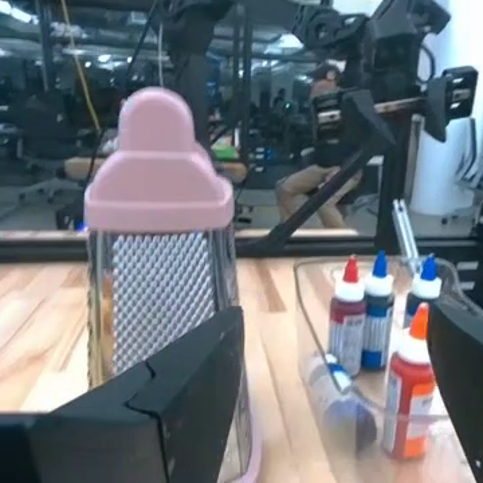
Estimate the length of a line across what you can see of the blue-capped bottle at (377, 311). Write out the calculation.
Physical size ≈ 12.3 cm
Opposite edges: (375, 369), (381, 252)
Apparent size = √((381 - 375)² + (369 - 252)²) = 117 px
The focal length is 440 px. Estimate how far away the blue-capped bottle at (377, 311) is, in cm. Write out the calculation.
Distance from the camera = focal length × physical size / apparent size = 440 × 12.3 / 117 = 46.3 cm
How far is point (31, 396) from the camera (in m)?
0.378
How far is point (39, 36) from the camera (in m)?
3.687
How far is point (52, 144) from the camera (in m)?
3.899
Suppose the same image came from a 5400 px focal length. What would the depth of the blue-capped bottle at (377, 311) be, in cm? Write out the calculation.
Distance from the camera = focal length × physical size / apparent size = 5400 × 12.3 / 117 = 567.7 cm
